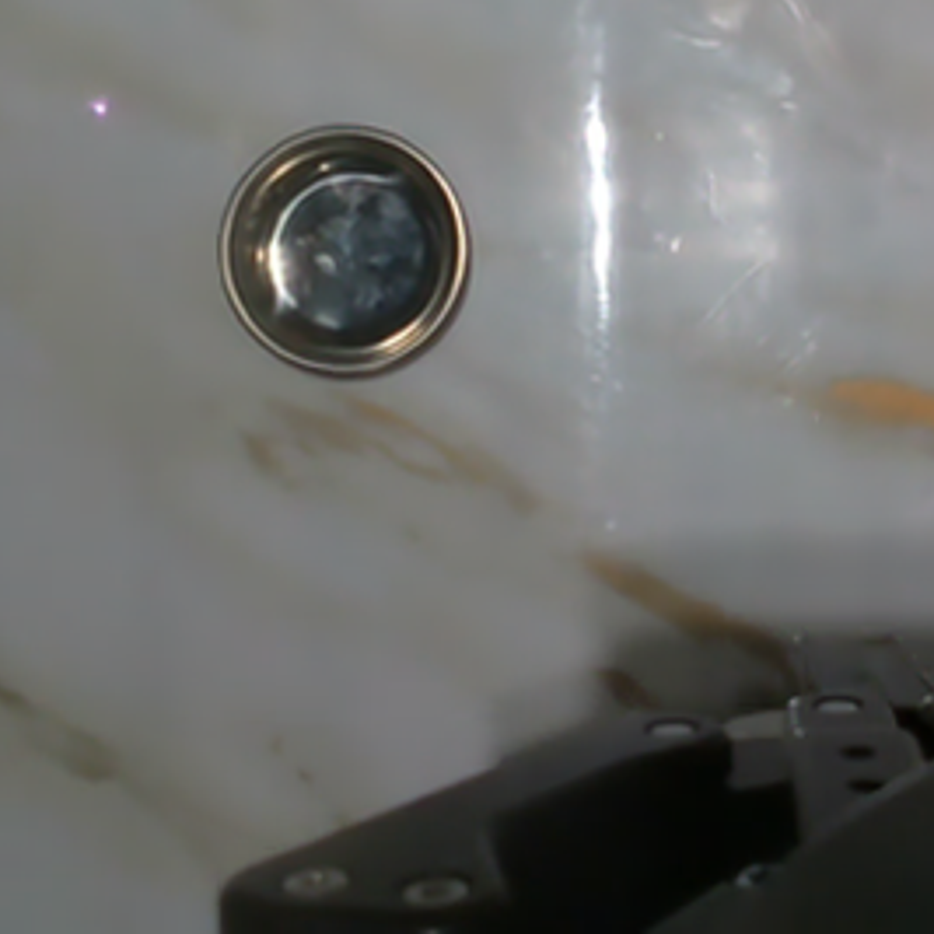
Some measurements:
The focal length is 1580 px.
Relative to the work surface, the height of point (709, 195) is 0 centimetres.
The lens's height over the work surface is 39 centimetres.
